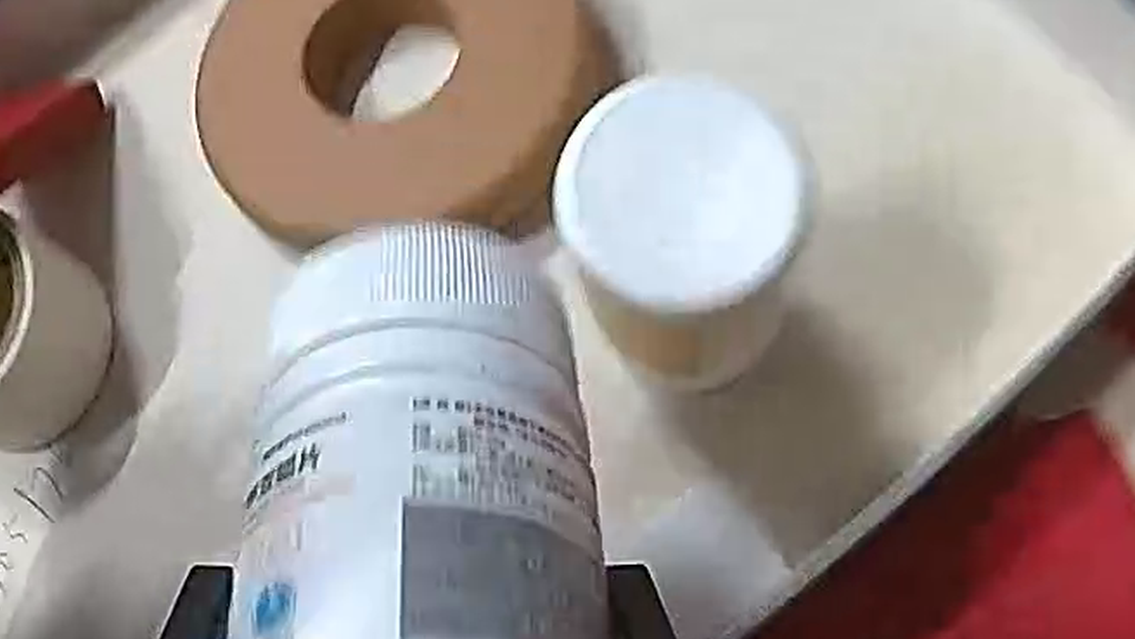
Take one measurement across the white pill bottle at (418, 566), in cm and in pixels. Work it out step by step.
Physical span ≈ 3.5 cm
Opposite edges: (237, 566), (601, 566)
Apparent span = 601 - 237 = 364 px
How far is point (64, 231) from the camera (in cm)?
23.8
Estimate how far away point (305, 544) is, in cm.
9.6
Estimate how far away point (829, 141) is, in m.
0.196
